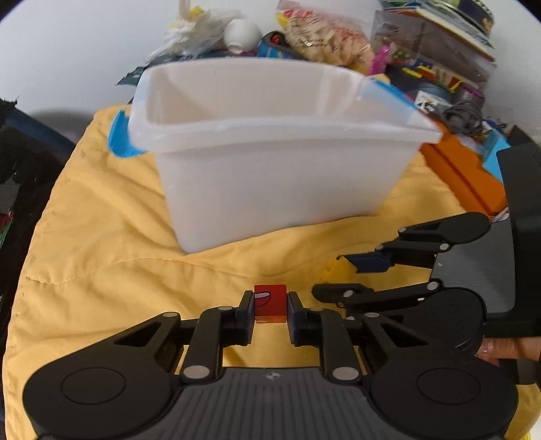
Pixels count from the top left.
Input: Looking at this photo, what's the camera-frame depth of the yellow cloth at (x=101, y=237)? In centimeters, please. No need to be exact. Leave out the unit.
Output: 21
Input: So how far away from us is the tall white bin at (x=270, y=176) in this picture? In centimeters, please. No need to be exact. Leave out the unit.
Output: 18
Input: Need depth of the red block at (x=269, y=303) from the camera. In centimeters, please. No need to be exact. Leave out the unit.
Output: 14
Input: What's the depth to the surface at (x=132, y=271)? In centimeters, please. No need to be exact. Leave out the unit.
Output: 19
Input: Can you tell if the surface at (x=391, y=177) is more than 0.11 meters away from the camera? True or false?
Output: True
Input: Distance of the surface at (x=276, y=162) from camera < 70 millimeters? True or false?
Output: False
